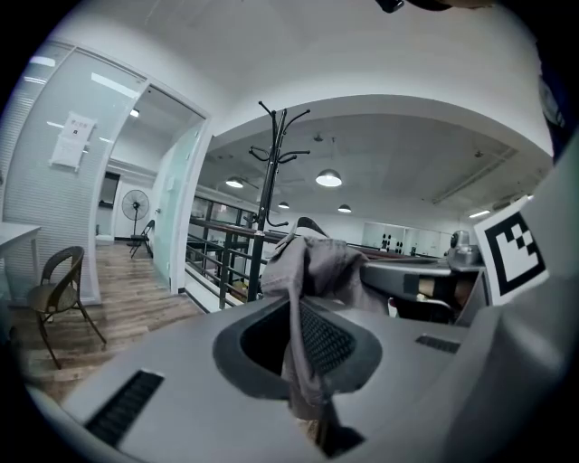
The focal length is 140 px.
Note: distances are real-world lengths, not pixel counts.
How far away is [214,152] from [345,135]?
12.240 feet

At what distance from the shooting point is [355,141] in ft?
8.982

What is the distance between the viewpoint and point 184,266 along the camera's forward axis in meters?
1.454

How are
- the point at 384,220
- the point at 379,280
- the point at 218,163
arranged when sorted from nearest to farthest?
the point at 379,280, the point at 218,163, the point at 384,220

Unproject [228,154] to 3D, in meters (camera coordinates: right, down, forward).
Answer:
(-1.969, -2.409, 3.763)

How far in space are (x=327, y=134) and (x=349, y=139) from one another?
574 millimetres

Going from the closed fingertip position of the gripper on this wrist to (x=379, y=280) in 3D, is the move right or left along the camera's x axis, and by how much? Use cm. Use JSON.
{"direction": "right", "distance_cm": 8.5}

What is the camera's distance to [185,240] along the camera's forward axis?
1454mm

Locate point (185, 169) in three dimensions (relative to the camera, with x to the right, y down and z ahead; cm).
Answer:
(-129.5, -75.3, 136.0)

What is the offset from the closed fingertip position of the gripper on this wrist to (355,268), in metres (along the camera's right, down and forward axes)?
(0.066, -0.010, 0.036)

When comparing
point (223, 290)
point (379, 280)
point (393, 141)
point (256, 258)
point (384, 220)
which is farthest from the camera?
point (384, 220)

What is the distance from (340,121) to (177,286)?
13.005ft

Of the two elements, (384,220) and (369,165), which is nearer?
(369,165)

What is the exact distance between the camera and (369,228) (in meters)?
5.526

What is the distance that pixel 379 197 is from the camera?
4.905 metres

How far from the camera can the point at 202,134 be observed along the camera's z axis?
136.5cm

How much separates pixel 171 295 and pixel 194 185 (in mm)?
1428

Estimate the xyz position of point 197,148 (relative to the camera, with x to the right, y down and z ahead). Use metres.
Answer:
(-1.177, -1.034, 1.376)

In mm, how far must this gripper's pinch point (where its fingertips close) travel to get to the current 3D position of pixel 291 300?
15

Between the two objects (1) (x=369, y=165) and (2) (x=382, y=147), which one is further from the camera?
(1) (x=369, y=165)

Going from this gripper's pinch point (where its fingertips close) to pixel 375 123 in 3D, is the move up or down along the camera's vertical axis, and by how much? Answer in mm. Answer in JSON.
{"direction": "up", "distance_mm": 2255}

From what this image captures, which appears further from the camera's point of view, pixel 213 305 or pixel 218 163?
pixel 218 163

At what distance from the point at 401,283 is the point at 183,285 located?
2.133 meters

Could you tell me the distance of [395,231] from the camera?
513.5cm

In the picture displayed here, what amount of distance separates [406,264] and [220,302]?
160.7 cm

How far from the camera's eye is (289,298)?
0.321ft

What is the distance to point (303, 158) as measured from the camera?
3744 mm
